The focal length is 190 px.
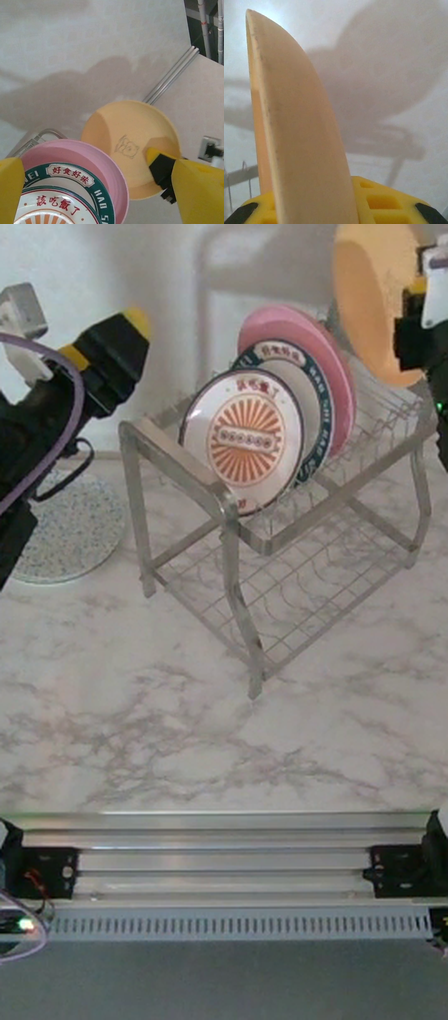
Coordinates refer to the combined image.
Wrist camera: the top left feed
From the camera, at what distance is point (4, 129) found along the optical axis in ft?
1.588

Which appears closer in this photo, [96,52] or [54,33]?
[54,33]

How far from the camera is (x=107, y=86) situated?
0.628 meters

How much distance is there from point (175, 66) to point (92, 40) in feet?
1.537

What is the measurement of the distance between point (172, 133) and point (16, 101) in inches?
14.47

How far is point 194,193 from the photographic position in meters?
0.077

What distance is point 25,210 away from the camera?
0.234 metres

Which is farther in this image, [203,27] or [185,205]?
[203,27]

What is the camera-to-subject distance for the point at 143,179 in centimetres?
41.4

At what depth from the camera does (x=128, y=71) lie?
0.647 m

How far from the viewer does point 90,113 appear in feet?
2.195

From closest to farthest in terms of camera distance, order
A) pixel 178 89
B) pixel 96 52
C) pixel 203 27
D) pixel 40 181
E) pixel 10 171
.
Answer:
1. pixel 10 171
2. pixel 40 181
3. pixel 96 52
4. pixel 178 89
5. pixel 203 27

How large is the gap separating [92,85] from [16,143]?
283 mm

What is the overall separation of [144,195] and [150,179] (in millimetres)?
38

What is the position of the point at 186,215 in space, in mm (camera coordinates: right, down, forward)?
(31, 44, 85)

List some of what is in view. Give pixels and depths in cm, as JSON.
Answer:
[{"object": "sunburst plate", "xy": [57, 200], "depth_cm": 25.5}]

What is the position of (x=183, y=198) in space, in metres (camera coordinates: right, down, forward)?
(0.031, 0.038, 0.086)

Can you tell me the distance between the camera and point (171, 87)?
0.835 meters
